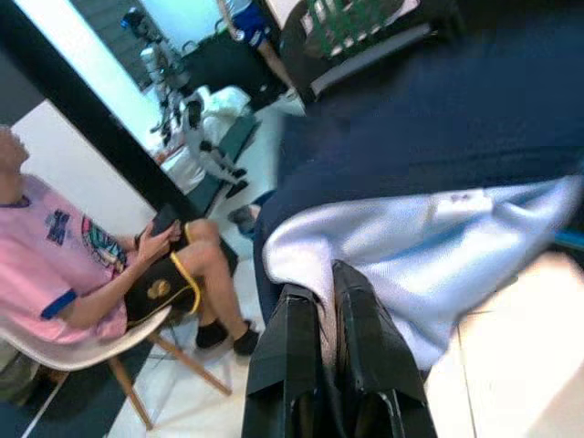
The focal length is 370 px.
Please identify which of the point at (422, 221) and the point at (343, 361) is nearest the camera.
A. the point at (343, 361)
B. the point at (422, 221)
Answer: A.
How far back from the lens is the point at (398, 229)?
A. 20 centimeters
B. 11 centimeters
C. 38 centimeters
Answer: B.
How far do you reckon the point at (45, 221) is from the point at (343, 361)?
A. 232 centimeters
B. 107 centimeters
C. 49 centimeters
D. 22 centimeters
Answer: B.
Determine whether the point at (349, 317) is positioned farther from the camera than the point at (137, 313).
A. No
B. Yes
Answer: A.
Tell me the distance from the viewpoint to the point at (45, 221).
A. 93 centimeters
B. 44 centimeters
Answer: A.
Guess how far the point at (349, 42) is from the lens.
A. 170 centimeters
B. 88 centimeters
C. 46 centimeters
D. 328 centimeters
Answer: B.
